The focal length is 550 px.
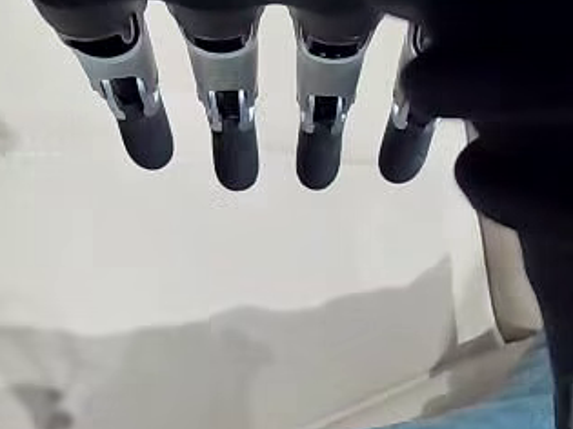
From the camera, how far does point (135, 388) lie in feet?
0.897

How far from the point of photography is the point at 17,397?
0.248 metres

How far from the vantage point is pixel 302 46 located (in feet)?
0.472

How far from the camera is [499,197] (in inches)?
2.68

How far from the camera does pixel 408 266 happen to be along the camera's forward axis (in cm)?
45.9

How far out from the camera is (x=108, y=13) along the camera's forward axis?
10.5cm

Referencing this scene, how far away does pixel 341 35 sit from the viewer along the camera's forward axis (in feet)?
0.393

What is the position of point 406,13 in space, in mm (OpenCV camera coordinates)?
(15, -25, 69)

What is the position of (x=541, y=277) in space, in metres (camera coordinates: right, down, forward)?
(0.034, 0.008, 0.070)

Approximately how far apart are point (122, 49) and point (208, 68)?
0.024 metres

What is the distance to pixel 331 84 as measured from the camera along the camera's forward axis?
0.155 meters

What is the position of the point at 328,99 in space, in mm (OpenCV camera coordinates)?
(12, -33, 162)

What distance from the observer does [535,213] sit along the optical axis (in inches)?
2.50
